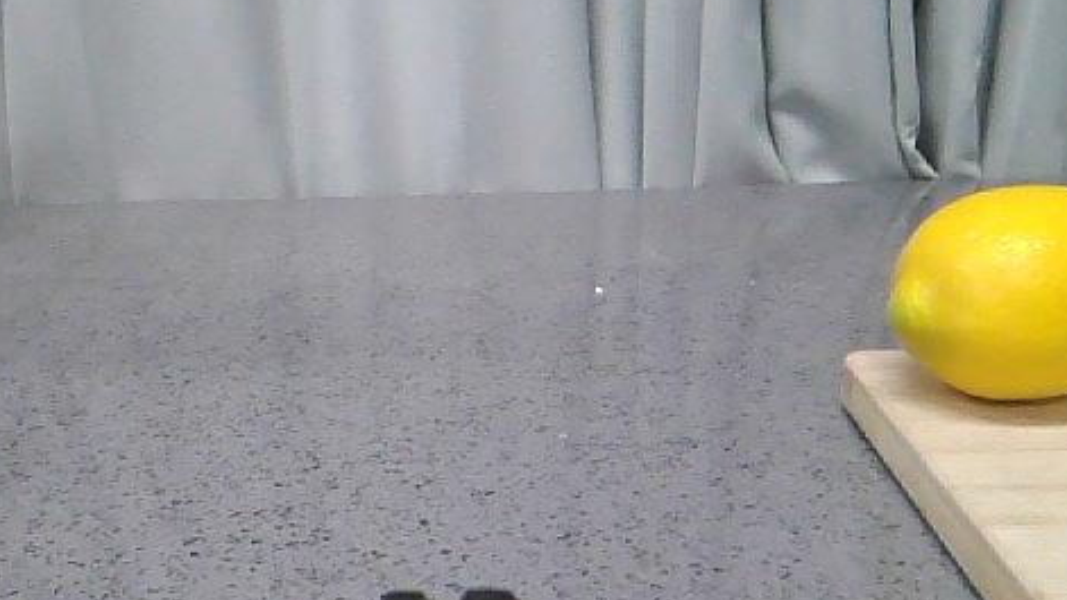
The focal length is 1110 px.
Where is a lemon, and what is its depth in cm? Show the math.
Location: (1034, 286)
Opposite edges: (1030, 186), (1030, 397)
Size in the image = 397 - 186 = 211 px
Physical size ≈ 6.4 cm
Depth = focal length · physical size / size in the image = 1110 · 6.4 / 211 = 33.7 cm
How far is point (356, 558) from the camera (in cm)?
31.6
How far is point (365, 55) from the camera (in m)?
0.705
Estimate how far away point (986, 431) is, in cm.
33.1
